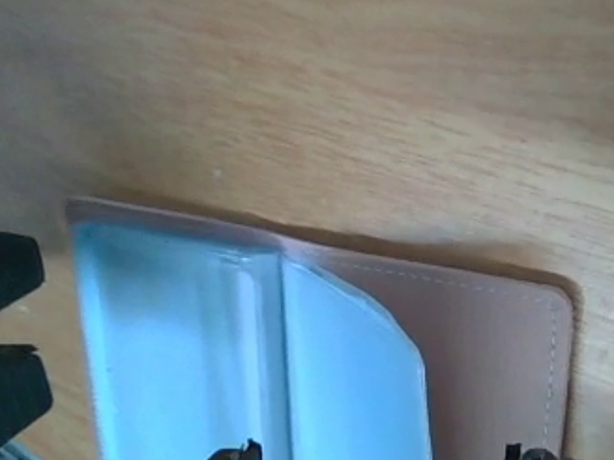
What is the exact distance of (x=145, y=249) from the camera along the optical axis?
0.205 m

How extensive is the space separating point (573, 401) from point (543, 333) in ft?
0.053

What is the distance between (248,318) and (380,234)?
0.140 ft

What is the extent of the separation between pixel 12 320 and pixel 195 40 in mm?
146

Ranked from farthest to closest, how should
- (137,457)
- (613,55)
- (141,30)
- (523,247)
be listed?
(137,457) → (141,30) → (523,247) → (613,55)

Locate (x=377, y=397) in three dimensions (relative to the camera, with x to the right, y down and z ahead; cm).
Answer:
(1.6, 3.8, 16.5)

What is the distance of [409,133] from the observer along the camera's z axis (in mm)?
159

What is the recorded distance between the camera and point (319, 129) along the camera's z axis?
174 mm

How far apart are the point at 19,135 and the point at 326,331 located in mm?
133

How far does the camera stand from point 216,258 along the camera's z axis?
7.53 inches

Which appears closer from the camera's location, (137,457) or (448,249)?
(448,249)

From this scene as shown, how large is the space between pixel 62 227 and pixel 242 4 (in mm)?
108

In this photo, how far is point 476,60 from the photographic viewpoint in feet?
0.478

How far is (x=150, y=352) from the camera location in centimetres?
21.3

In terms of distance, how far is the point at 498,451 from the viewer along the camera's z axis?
16.6 cm

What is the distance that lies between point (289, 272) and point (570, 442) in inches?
2.99

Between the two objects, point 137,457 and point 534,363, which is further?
point 137,457

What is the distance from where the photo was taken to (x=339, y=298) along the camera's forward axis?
17.1 centimetres

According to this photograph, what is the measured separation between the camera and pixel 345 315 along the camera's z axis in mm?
171

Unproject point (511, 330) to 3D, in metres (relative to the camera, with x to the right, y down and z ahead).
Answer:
(0.044, 0.022, 0.155)

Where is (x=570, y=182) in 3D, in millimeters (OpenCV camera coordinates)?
(52, -9, 140)

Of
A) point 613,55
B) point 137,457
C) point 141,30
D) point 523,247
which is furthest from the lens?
point 137,457

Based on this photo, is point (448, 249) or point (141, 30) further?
point (141, 30)
